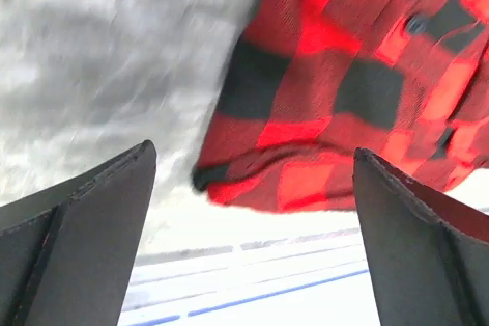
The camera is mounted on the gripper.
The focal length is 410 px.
Is my end effector aligned on the red-and-black flannel shirt seen at x=426, y=25 inside 5 cm? Answer in JSON.
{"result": false}
Depth to the red-and-black flannel shirt seen at x=426, y=25, please. (Unit: cm) Answer in JSON.
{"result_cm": 18.4}
